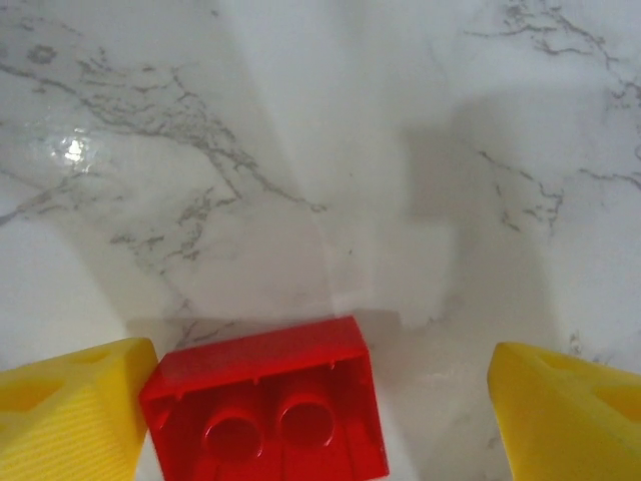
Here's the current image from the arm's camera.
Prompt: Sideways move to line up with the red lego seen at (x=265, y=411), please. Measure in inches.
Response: 0.5 inches to the left.

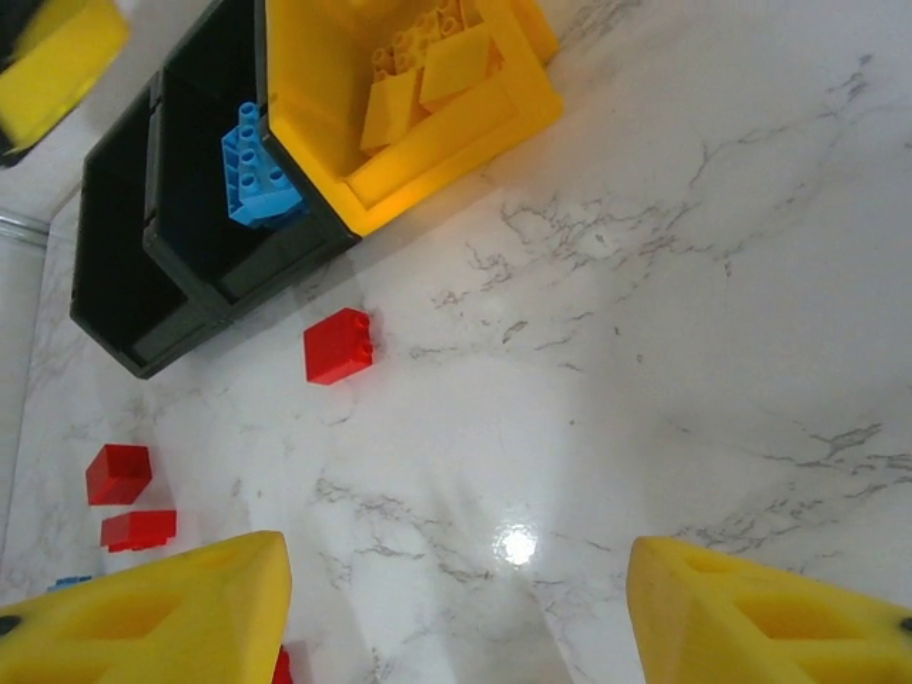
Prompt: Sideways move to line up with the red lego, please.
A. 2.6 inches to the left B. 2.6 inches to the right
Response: A

